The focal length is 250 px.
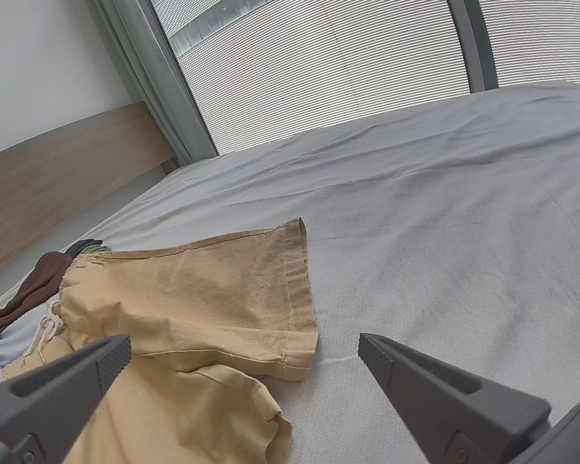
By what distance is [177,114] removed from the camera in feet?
3.720

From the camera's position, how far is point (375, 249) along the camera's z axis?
0.886 feet

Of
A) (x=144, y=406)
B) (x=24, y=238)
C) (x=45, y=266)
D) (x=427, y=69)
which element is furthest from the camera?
(x=427, y=69)

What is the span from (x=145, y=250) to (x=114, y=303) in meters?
0.231

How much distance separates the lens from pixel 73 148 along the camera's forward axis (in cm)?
79.0

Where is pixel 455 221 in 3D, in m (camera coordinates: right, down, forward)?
(0.190, -0.010, 0.261)

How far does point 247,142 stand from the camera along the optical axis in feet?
4.200

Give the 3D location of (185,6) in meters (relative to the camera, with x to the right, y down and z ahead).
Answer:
(-0.505, -1.204, 0.914)

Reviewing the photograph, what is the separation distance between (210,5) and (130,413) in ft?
4.966

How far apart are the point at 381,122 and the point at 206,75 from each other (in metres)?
0.953

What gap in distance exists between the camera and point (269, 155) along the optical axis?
0.835m

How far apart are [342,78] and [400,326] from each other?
112.2 centimetres

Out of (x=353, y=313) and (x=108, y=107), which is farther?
(x=108, y=107)

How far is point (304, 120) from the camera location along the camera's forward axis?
45.19 inches

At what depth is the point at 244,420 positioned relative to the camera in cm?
13.7

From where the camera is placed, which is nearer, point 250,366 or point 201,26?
point 250,366

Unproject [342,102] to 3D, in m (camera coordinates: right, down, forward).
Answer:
(0.258, -0.591, 1.057)

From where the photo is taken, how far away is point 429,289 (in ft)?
0.665

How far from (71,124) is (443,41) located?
5.560 ft

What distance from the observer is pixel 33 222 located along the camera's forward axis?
628mm

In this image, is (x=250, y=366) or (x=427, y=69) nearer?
(x=250, y=366)

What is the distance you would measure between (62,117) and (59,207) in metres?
0.466

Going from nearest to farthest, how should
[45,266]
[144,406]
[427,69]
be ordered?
[144,406] → [45,266] → [427,69]
